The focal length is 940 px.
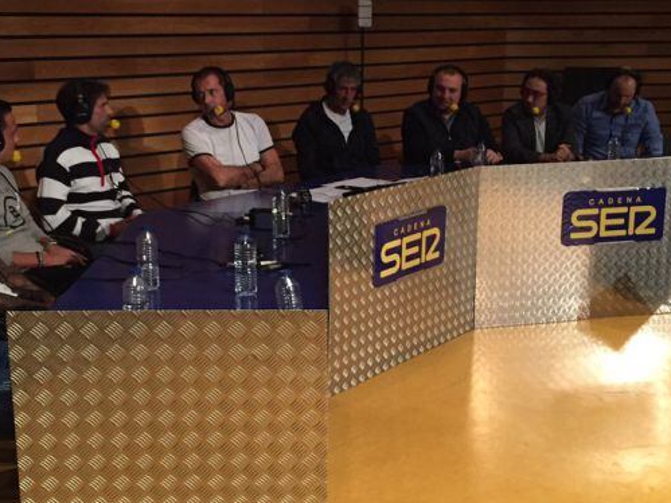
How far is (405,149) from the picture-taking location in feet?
19.4

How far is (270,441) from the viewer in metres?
2.60

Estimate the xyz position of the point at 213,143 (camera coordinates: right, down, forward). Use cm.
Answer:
(-70, -62, 531)

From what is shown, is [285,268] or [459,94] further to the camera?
[459,94]

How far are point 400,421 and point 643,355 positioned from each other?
148 centimetres

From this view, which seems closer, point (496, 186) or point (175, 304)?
point (175, 304)

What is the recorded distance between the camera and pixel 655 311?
5.30 meters

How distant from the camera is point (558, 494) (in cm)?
334

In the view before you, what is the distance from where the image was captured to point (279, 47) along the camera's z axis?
7454mm

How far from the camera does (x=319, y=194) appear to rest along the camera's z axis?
15.5ft

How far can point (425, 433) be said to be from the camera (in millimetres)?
3802

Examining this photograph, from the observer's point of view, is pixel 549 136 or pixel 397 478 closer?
pixel 397 478

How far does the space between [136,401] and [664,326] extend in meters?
3.47

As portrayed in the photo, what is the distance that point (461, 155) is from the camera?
562 cm

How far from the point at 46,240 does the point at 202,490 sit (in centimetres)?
206

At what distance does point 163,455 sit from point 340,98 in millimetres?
3443

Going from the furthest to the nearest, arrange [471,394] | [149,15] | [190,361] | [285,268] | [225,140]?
[149,15] > [225,140] > [471,394] > [285,268] > [190,361]

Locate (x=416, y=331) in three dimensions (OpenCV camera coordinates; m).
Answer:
(0.39, 0.39, 4.57)

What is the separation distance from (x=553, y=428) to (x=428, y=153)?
7.63ft

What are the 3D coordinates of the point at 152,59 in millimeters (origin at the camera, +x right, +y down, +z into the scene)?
(-1298, -1361, 6596)

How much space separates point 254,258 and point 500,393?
5.16 feet

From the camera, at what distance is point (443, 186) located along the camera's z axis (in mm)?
4464

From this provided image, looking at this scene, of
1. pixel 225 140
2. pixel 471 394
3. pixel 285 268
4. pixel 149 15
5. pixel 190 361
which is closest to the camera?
pixel 190 361
